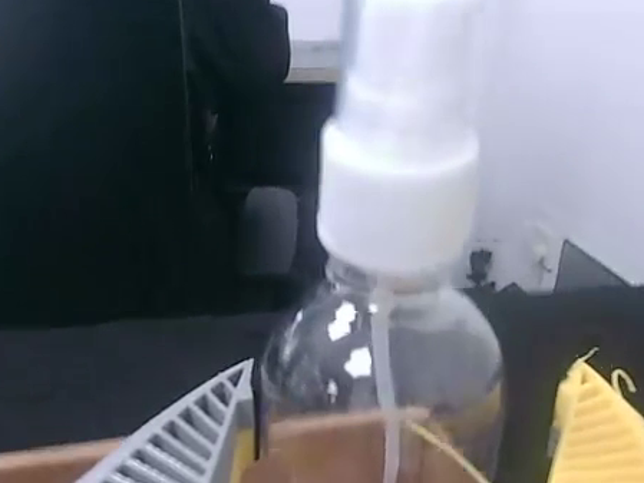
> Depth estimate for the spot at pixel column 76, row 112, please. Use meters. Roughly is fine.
0.44 meters
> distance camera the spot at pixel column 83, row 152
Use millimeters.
449 millimeters
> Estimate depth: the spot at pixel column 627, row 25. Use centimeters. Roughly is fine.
88 centimeters
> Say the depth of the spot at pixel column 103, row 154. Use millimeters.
454 millimeters
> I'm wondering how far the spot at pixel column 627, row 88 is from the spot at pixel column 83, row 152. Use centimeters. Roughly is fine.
75 centimeters
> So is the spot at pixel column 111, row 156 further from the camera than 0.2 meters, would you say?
yes
